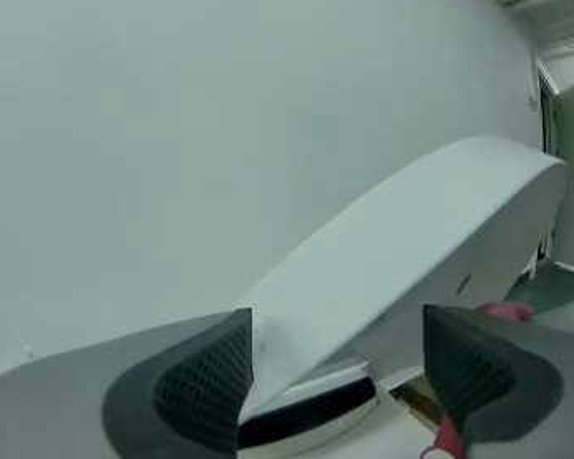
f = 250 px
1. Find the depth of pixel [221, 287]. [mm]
633
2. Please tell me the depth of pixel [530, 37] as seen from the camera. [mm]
1221
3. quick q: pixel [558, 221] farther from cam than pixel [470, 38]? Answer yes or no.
yes
